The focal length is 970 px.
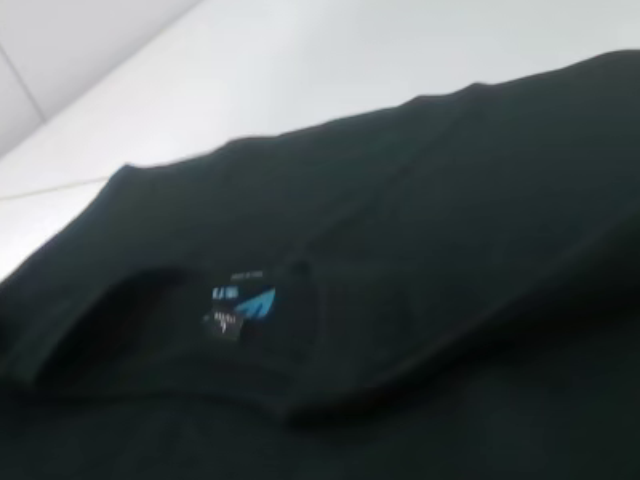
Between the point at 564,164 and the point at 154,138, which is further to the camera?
the point at 154,138

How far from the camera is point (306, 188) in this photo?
1.652 ft

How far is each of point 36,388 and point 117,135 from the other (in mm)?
439

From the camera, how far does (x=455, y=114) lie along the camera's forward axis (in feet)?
1.650

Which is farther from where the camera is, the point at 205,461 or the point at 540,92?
the point at 540,92

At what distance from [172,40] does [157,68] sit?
0.107 m

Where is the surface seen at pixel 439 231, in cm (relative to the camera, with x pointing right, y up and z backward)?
(5.0, 0.4, -40.9)

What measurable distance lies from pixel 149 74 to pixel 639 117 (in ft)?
2.184

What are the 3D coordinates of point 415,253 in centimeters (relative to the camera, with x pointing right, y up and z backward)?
(3.9, -0.6, -40.1)

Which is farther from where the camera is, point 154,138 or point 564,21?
point 154,138

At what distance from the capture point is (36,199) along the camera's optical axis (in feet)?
2.562

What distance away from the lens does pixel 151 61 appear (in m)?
1.058

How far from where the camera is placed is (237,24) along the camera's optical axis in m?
1.012

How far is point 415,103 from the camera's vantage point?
20.95 inches

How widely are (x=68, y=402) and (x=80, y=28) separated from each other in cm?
77.2

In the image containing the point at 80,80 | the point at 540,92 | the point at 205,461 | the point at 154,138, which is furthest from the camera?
the point at 80,80

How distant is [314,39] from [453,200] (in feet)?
1.350

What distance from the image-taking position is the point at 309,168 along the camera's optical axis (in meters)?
0.524

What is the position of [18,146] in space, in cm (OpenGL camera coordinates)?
(-31.1, 9.7, -99.3)

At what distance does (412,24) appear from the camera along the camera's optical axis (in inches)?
27.97

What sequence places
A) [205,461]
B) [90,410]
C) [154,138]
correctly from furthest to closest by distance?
[154,138], [90,410], [205,461]

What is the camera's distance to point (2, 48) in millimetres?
1030

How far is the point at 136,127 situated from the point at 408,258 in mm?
486
